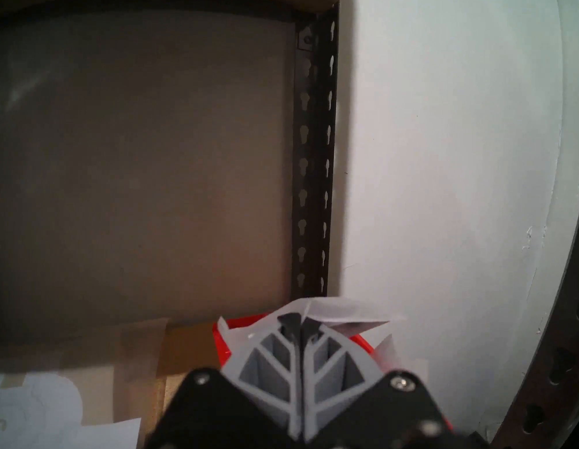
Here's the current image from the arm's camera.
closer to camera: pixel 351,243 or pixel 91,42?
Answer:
pixel 91,42
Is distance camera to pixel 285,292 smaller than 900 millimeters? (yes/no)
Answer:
yes
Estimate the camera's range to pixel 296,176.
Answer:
353 millimeters
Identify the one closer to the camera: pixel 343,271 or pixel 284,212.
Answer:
pixel 284,212
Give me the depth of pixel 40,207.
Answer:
274 millimeters
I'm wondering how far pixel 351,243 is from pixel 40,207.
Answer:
398 millimeters
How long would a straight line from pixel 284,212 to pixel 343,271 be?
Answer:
139 millimeters
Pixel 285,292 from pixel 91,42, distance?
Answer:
373 millimeters
